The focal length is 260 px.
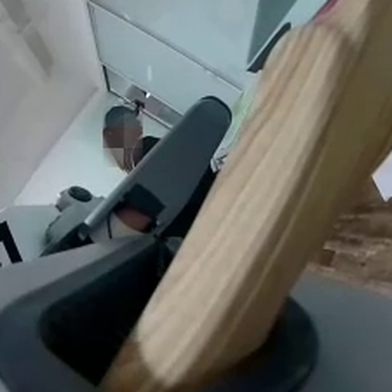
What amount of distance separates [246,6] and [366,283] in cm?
155.4

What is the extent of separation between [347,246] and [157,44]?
1999 mm

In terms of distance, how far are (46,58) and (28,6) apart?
1.191 m

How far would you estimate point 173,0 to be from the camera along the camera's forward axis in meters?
1.354

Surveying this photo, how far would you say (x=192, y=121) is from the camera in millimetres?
134

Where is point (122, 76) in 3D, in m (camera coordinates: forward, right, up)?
(2.877, -0.895, 1.436)

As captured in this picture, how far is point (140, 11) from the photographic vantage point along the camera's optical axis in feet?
5.239

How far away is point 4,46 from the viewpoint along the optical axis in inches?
94.00

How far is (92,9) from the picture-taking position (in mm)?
1806

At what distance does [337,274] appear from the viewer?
1.434 m

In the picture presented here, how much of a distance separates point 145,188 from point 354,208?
173.3cm

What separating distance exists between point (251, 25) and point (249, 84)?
21.64 inches

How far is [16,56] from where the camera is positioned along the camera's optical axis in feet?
8.876

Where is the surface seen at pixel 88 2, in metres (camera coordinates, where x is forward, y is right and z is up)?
(1.734, -0.939, 1.631)

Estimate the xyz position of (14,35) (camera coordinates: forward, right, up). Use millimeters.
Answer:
(2396, -2283, 1870)

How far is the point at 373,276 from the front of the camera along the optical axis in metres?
1.202

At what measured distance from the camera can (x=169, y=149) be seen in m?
0.129
